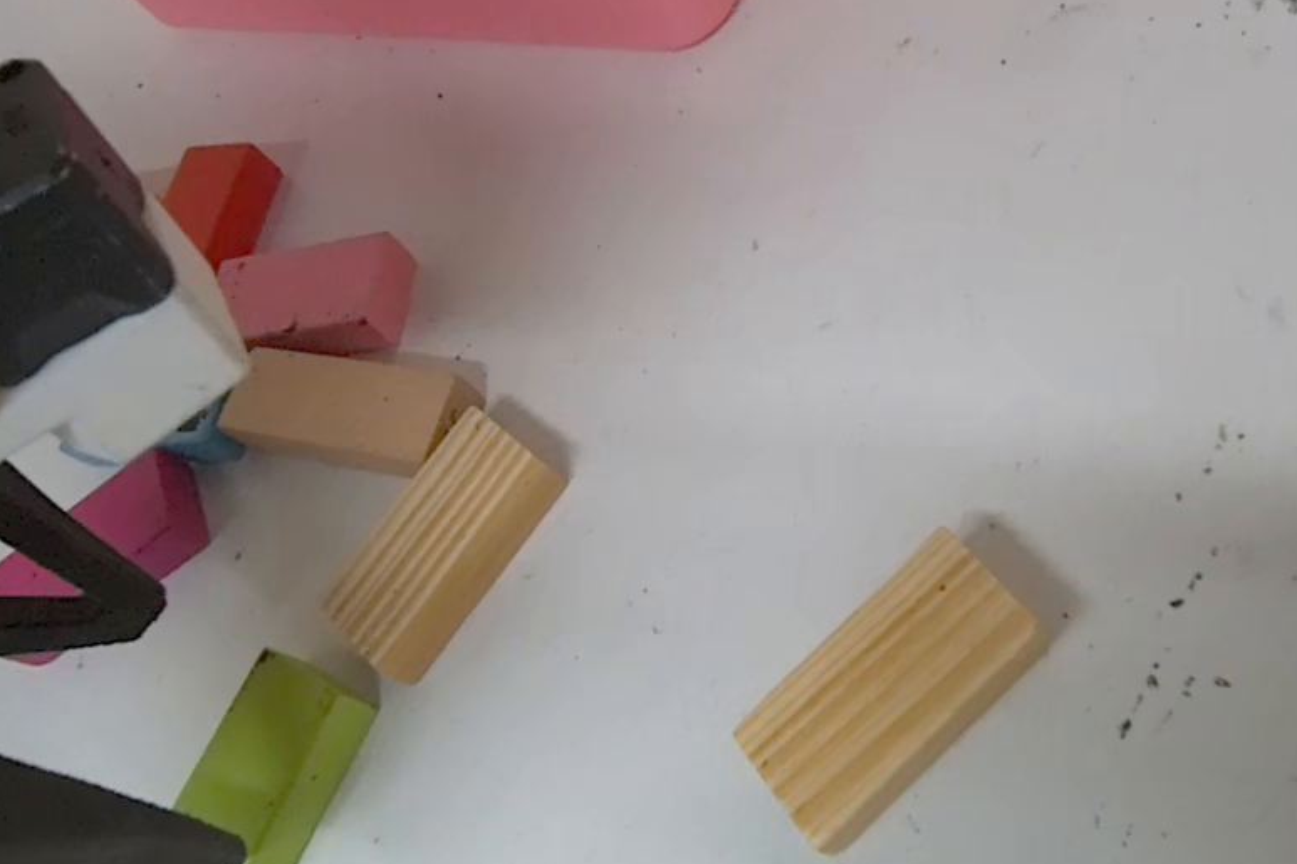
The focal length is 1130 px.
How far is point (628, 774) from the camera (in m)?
0.25
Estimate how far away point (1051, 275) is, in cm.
26.7
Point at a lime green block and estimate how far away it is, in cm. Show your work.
Location: (276, 796)
Opposite edges: (190, 776), (310, 840)
Apparent size = √((310 - 190)² + (840 - 776)²) = 136 px
Real size ≈ 3.4 cm
Depth = focal length × real size / apparent size = 1130 × 3.4 / 136 = 28.2 cm
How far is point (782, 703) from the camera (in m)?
0.23
